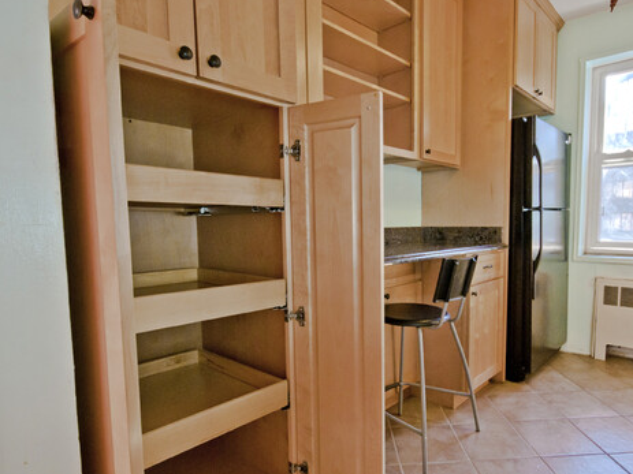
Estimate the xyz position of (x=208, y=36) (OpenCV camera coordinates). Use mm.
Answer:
(-295, -568, 1159)

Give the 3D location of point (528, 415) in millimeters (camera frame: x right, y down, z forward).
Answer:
(1193, 1007, 1946)

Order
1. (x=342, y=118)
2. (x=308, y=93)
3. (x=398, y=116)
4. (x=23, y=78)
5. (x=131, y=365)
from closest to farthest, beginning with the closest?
(x=23, y=78), (x=131, y=365), (x=342, y=118), (x=308, y=93), (x=398, y=116)

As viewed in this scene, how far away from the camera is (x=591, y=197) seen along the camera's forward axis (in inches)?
109

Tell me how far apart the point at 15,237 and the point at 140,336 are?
983 millimetres

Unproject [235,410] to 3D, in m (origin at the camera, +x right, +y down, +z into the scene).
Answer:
(-0.24, 0.55, 1.21)

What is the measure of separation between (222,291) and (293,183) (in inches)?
16.2

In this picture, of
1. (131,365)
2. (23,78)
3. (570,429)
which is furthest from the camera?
(570,429)

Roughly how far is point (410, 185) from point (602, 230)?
160 cm

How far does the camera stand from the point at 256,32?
126 cm

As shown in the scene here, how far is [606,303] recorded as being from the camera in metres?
2.63

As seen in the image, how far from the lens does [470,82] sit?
2462mm

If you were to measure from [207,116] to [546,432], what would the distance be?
86.1 inches

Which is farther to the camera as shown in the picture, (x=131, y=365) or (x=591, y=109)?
(x=591, y=109)

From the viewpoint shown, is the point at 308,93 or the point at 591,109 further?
the point at 591,109

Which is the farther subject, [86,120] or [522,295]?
[522,295]

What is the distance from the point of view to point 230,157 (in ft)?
5.14

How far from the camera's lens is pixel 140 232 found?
1634mm

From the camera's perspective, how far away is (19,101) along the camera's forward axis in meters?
0.75

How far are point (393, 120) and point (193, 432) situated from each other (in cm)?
193

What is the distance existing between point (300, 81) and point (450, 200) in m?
1.60

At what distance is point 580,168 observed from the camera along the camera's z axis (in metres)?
2.75

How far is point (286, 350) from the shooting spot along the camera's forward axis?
4.39 ft
